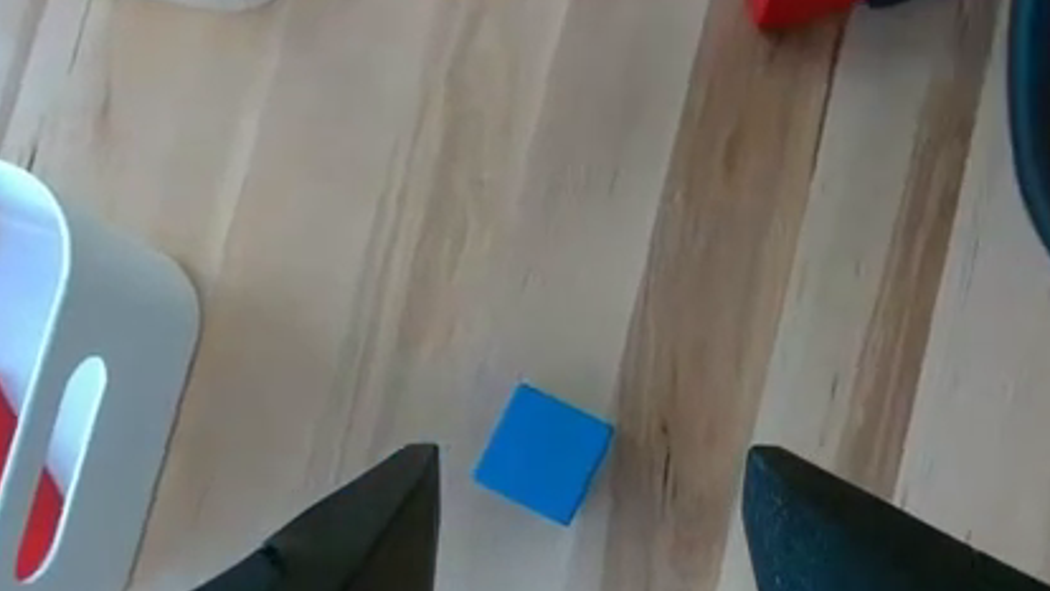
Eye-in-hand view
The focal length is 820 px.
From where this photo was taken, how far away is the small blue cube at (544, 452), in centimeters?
22.7
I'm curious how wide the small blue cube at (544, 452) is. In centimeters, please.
3.0
